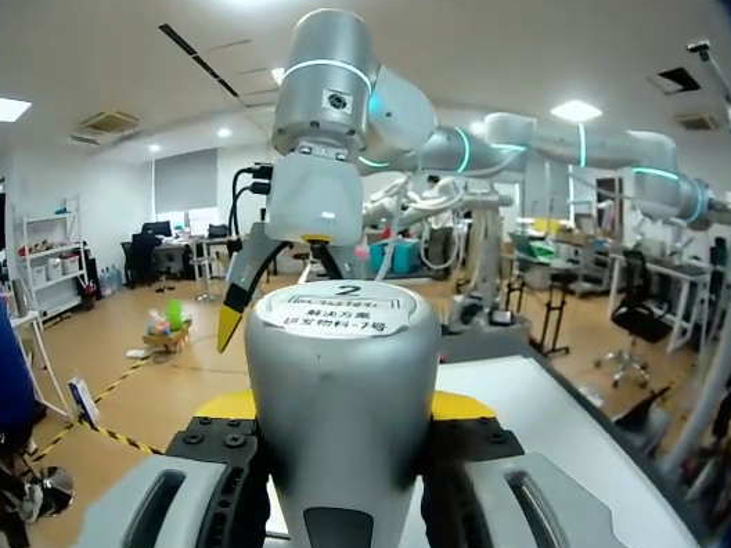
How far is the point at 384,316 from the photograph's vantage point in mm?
73

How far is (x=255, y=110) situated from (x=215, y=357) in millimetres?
3153

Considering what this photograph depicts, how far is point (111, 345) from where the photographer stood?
6.591ft

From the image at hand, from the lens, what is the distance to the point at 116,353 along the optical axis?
1895mm

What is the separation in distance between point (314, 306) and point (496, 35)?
9.205 feet

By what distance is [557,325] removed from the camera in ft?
6.360

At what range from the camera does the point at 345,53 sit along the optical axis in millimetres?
234

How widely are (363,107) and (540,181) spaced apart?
16.908 feet

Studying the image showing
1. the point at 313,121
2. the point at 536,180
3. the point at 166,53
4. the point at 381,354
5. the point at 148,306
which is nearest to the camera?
the point at 381,354

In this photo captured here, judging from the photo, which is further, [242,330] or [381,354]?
[242,330]

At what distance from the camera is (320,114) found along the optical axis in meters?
0.225

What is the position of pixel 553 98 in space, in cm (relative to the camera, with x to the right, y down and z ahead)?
(248.0, -223.8, 271.9)

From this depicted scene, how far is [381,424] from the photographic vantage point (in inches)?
2.53

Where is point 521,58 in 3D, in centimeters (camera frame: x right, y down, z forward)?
(155.1, -206.2, 196.5)

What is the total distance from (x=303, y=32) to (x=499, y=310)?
227.2 centimetres

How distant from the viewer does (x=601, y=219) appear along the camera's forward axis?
3.745 m

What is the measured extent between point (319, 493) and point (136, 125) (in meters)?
4.686

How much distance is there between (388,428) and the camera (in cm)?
6.5

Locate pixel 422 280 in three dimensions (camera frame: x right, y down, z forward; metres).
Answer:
(0.305, 0.034, 1.537)

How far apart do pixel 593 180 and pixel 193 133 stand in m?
6.582

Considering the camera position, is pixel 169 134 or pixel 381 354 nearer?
pixel 381 354

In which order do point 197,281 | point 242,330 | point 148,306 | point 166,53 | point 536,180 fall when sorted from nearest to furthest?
point 166,53 → point 242,330 → point 148,306 → point 536,180 → point 197,281
